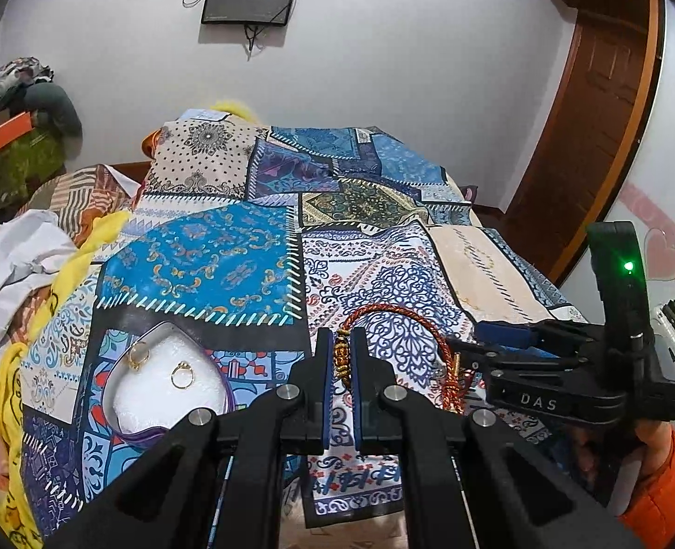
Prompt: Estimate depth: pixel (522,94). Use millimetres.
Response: approx. 1363 millimetres

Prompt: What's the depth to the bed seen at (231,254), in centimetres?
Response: approx. 29.9 centimetres

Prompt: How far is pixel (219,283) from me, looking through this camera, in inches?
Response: approx. 10.8 inches

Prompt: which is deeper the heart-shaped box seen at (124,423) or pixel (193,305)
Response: pixel (193,305)

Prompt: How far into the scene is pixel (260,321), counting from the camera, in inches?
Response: approx. 10.0 inches

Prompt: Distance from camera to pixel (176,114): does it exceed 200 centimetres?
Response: no

